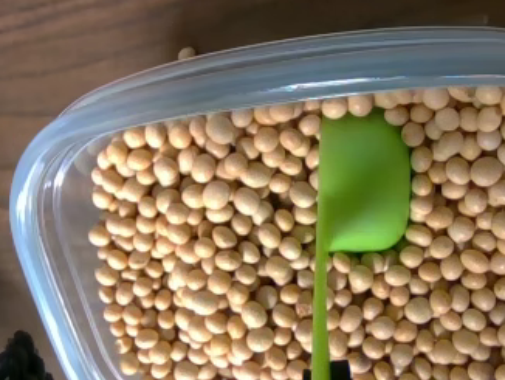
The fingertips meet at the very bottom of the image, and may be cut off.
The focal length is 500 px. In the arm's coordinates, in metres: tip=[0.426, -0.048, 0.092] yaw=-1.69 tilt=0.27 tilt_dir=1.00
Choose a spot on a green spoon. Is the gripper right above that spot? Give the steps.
Green spoon: at (363, 203)
Where the gripper would land: (325, 256)
Offset right in the image ≈ 0.010 m
Offset up in the image ≈ 0.017 m
Image right, in the arm's axes = (cos(yaw), sin(yaw)) = (cos(-1.69), sin(-1.69)) = (-0.119, -0.993)
Image up, in the arm's axes = (-sin(yaw), cos(yaw)) = (0.993, -0.119)
Move = offset right * image right + offset up * image up = 0.010 * (-0.119, -0.993) + 0.017 * (0.993, -0.119) = (0.016, -0.012) m
Target = tip + move = (0.426, -0.048) + (0.016, -0.012) = (0.442, -0.060) m
Length of the move = sqrt(0.016^2 + (-0.012)^2) = 0.02000 m
Lined up (within 0.02 m)? 0.02000 >= 0.02, so no
